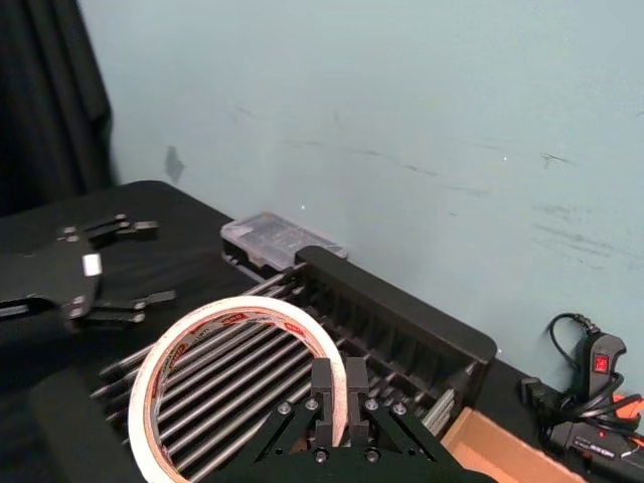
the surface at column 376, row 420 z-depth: 0.147 m
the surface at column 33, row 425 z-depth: 0.337 m
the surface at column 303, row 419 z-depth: 0.146 m
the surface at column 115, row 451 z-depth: 0.229 m
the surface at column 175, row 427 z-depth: 0.323 m
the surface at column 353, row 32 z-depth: 0.399 m
